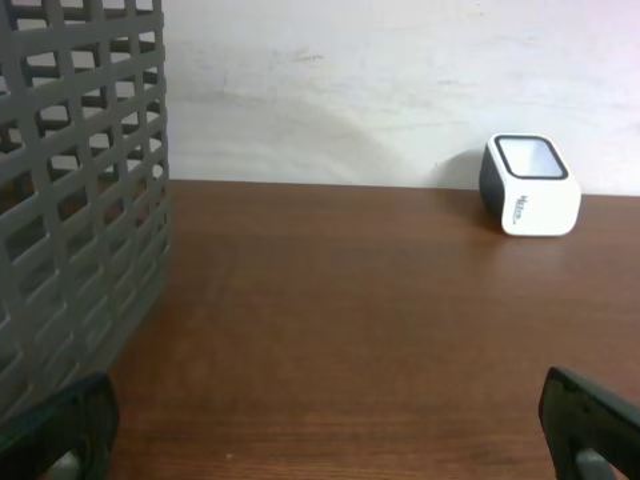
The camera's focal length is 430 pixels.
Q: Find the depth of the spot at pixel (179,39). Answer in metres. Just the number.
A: 0.551
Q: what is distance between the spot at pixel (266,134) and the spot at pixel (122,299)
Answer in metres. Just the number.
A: 0.360
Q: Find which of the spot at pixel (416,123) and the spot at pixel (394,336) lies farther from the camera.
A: spot at pixel (416,123)
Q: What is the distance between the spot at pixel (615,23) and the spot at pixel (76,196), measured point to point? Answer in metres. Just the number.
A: 0.615
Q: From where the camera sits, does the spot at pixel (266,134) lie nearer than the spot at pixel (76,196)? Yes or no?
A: No.
